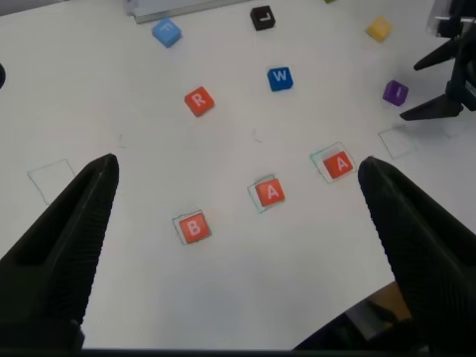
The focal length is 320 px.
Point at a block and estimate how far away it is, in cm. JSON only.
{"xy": [168, 33], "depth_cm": 45.5}
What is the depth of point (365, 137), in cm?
48.7
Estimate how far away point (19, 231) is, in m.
0.383
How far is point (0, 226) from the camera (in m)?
0.380
